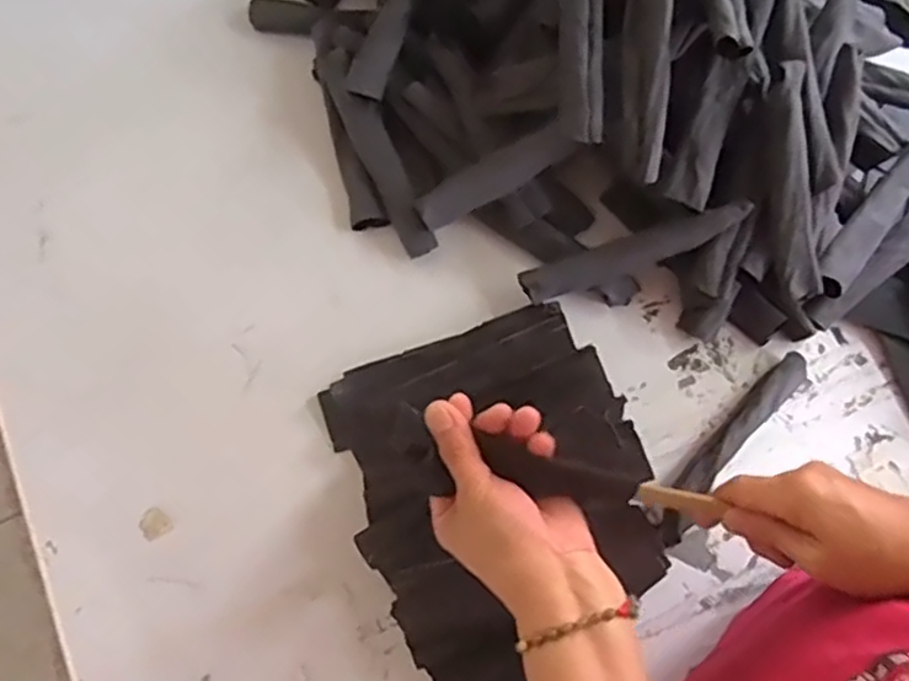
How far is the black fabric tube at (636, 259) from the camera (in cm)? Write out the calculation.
Edges: (524, 290), (752, 210)
Real size ~ 19.5 cm
Size in the image = sqrt((752 - 524)**2 + (290 - 210)**2) = 242 px
Focal length ~ 800 px
Distance from the camera = focal length * real size / size in the image = 800 * 19.5 / 242 = 64.5 cm
